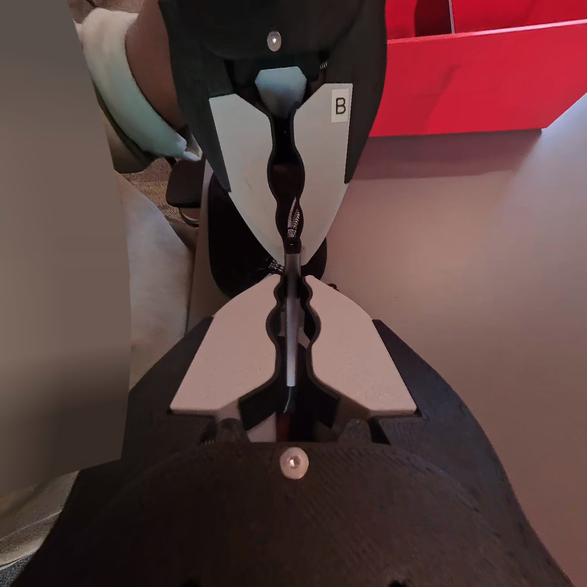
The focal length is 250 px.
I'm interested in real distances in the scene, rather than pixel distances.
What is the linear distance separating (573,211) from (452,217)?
11.4cm

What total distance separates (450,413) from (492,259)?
0.817 ft

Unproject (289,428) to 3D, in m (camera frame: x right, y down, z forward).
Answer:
(-0.003, 0.114, 0.208)

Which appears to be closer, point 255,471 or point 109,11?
point 255,471

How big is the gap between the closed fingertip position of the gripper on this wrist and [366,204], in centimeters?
18.1

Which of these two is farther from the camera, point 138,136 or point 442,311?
point 138,136

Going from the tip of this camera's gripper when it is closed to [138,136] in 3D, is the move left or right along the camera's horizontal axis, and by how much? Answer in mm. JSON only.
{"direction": "left", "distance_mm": 169}

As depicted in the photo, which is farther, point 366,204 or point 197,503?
point 366,204

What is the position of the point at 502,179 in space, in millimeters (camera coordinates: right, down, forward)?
(225, -123, 266)

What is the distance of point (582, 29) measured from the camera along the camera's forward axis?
0.600ft

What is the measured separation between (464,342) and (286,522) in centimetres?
24.6

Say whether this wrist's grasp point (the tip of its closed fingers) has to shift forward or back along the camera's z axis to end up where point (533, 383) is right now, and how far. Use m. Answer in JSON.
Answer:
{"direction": "forward", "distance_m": 0.069}

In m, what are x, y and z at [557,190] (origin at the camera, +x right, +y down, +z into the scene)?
(0.274, -0.107, 0.256)

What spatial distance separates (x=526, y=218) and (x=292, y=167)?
0.258 meters

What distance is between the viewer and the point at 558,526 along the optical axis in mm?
188

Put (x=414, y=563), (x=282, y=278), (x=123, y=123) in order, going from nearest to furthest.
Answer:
1. (x=414, y=563)
2. (x=282, y=278)
3. (x=123, y=123)

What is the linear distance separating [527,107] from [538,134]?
0.154 feet

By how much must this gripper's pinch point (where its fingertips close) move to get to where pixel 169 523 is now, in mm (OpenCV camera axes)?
(-21, 47, -103)

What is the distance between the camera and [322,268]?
25.3cm

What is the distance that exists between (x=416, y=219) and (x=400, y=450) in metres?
0.263

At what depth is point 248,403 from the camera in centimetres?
6.6

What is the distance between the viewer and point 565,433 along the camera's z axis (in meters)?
0.202

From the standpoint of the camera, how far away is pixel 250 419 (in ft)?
0.231

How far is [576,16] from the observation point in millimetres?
250

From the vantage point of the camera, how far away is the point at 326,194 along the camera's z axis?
13.2 centimetres

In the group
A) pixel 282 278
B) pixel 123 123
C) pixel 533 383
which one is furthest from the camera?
pixel 123 123

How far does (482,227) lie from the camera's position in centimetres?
25.5
